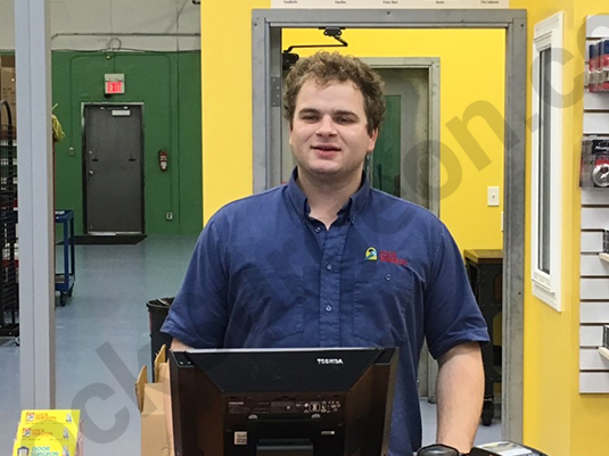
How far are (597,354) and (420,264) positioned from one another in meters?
2.15

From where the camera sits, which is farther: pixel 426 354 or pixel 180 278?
pixel 180 278

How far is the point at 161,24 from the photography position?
16518mm

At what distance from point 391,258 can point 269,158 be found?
2.51 metres

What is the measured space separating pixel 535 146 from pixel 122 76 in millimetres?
12621

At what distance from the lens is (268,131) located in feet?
16.2

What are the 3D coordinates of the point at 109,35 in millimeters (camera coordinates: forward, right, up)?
(16621, -3184, 3149)

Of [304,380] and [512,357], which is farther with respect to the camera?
[512,357]

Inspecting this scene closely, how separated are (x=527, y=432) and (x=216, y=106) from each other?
227cm

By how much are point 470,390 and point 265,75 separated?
8.84 ft

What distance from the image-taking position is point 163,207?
16898 millimetres

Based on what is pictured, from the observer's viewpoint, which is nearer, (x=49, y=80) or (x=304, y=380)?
(x=304, y=380)

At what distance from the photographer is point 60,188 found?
1691 cm

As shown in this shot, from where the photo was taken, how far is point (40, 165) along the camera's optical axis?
2.94 meters

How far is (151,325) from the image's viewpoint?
530 centimetres

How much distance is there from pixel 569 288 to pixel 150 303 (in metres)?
2.21

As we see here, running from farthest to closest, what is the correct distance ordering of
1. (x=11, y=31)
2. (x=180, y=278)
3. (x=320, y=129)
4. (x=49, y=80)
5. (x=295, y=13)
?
(x=11, y=31) → (x=180, y=278) → (x=295, y=13) → (x=49, y=80) → (x=320, y=129)

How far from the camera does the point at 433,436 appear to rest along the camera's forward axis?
5.82m

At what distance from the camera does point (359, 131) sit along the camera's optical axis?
7.78 ft

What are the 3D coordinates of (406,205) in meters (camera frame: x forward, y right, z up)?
(2.62, 0.27, 0.06)

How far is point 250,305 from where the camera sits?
2.48m

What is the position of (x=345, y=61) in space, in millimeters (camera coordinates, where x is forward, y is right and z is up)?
(2402, 98, 396)

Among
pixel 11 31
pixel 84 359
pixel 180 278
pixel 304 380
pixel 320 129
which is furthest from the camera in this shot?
pixel 11 31
